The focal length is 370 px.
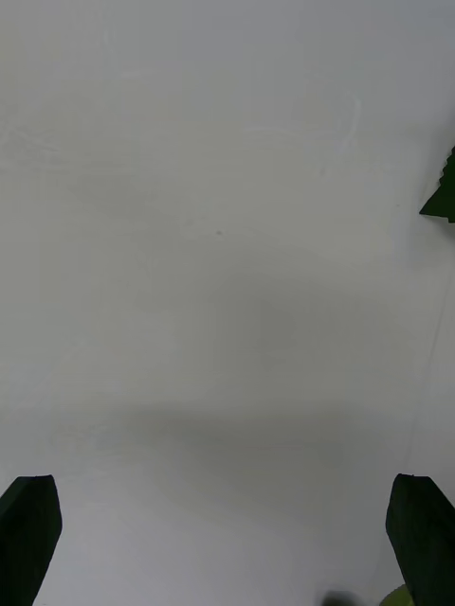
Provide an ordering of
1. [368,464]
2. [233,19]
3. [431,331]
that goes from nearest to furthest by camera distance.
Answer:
[233,19] < [431,331] < [368,464]

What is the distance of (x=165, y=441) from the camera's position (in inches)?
7.76

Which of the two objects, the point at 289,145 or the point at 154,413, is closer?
the point at 289,145

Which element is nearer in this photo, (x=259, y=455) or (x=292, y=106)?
(x=292, y=106)

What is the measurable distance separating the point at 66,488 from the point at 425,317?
210 millimetres

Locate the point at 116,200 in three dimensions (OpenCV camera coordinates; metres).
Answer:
(-0.044, -0.042, 0.150)

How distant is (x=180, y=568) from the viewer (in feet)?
0.77

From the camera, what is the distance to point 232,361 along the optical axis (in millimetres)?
182

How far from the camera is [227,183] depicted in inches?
5.95

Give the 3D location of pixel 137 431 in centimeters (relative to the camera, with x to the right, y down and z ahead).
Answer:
(-4.6, 6.7, 19.3)

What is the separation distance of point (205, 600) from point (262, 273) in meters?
0.23

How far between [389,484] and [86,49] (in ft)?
0.87

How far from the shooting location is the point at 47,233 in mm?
153

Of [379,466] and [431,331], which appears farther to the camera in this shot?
[379,466]

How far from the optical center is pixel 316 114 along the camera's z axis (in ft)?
0.47

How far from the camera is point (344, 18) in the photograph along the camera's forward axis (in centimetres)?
13.3

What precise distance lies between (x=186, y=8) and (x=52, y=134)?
66 mm

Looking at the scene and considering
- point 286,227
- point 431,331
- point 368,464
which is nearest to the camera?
point 286,227

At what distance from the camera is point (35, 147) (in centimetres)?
14.0

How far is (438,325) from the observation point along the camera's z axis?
184mm

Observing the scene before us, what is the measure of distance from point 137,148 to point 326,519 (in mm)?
235

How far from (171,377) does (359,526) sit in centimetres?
16.4

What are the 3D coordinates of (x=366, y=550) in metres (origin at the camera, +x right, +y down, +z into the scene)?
(0.094, 0.165, 0.244)
